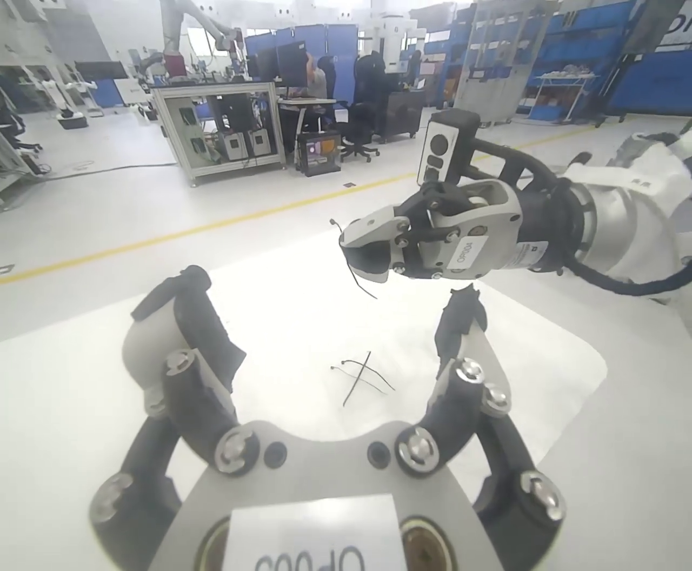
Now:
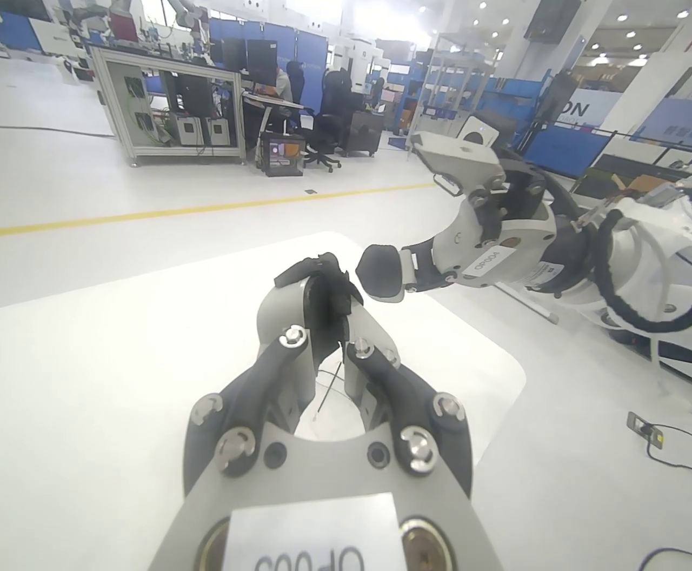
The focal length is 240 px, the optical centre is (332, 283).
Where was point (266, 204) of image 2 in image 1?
[307, 204]
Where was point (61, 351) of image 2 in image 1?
hidden
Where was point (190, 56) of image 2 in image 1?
[231, 77]
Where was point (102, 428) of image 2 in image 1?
hidden
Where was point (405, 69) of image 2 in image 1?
[446, 34]
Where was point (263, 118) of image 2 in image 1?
[298, 121]
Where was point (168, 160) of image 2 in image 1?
[220, 176]
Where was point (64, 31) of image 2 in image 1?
[136, 83]
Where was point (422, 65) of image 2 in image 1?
[465, 25]
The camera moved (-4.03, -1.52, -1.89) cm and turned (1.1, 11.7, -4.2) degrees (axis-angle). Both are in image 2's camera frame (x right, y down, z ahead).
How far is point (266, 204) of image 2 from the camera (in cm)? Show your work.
In image 1: (307, 204)
Lens distortion: small
Without the rotation = (307, 204) rotated by (-1.1, -11.7, 4.2) degrees = (262, 202)
Shift in x = 262 - 266 = -4 px, too small to triangulate
Estimated depth: about 232.7 cm
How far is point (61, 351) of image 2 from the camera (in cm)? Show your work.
In image 1: hidden, so can't triangulate
Estimated depth: about 34.6 cm
